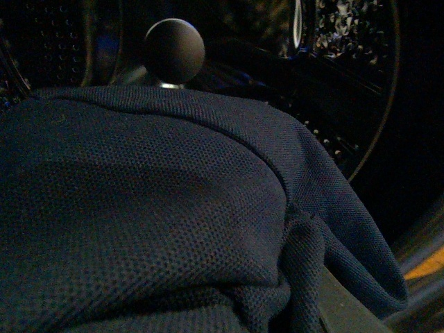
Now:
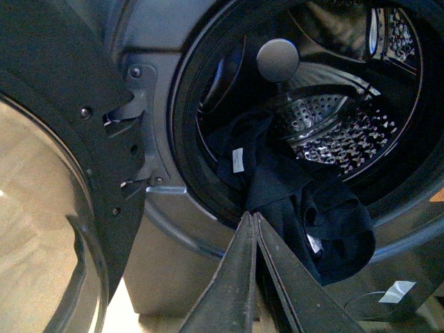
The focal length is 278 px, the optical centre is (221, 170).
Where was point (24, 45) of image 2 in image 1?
out of view
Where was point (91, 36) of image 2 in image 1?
out of view
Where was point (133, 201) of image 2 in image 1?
out of view
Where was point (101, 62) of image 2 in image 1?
out of view
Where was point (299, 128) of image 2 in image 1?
hidden
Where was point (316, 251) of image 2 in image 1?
out of view
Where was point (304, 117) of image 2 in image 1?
hidden
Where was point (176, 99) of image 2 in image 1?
out of view
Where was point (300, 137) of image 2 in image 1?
hidden
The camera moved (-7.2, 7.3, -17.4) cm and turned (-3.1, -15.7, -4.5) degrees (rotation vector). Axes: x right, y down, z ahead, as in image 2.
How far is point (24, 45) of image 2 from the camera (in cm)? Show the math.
Match in image 1: out of view, so can't triangulate
Estimated depth ≈ 18.0 cm
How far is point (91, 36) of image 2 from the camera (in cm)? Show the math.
Match in image 1: out of view, so can't triangulate
Estimated depth ≈ 22.4 cm
